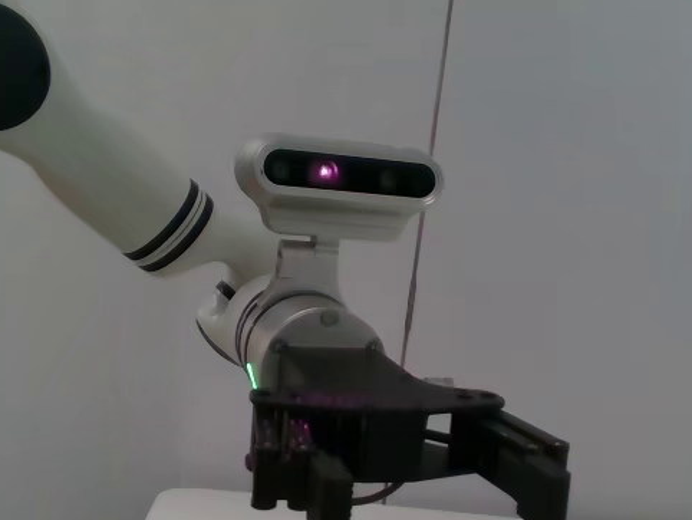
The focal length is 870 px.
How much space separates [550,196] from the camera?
732 mm

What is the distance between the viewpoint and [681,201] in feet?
2.44

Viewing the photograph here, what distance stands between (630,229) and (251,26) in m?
0.36

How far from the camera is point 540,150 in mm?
728

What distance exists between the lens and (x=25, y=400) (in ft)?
2.31

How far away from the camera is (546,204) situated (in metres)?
0.73

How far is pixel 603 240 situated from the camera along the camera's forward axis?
739 millimetres

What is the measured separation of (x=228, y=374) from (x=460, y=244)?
0.22 m

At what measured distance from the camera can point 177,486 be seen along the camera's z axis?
0.72 m

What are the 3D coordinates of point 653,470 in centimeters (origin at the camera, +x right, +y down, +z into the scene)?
(27.3, 18.6, 75.9)

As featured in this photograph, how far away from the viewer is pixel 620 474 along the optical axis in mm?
756

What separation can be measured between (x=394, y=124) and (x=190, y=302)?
0.22 metres

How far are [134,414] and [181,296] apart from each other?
0.10 m

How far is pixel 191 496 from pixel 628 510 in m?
0.38

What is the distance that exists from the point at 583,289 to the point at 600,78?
0.18 metres

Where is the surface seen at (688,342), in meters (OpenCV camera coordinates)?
(0.301, 0.073, 0.754)

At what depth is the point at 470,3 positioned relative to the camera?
713mm

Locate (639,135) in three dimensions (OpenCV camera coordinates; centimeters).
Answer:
(25.0, -10.6, 73.6)
